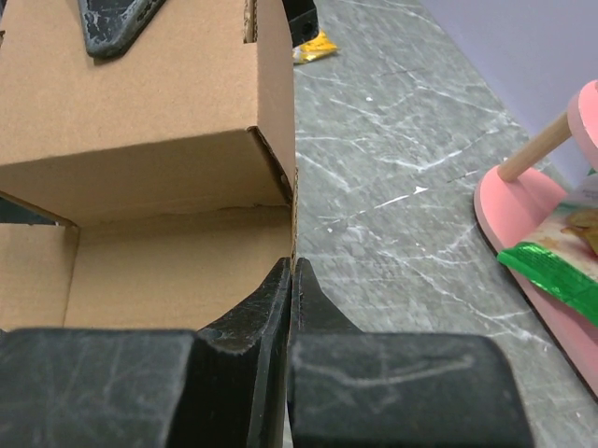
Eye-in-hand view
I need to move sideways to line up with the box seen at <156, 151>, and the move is 0.044 meters left.
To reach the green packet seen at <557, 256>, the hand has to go right.
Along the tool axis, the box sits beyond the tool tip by 0.014 meters.
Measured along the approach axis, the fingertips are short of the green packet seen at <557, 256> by 0.168 meters.
